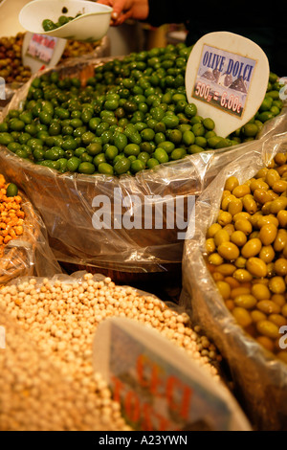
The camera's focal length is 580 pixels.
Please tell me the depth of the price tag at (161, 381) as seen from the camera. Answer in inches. 20.1 in
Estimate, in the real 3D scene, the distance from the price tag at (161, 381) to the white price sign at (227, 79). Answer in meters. 0.436 m
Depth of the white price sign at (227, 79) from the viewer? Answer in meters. 0.774 m
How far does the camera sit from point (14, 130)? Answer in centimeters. 83.2 cm
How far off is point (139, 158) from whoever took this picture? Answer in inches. 29.6 in
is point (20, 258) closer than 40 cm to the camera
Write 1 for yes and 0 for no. 0
